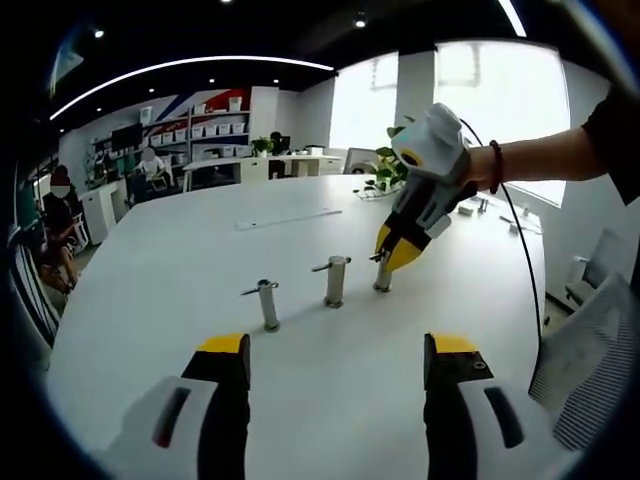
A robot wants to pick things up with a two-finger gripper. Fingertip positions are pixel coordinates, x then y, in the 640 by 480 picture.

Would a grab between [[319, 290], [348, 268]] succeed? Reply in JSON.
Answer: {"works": true}

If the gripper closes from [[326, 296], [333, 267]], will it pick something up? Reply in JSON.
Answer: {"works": true}

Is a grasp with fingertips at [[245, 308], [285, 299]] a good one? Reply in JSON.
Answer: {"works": true}

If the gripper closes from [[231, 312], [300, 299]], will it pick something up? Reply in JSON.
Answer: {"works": true}

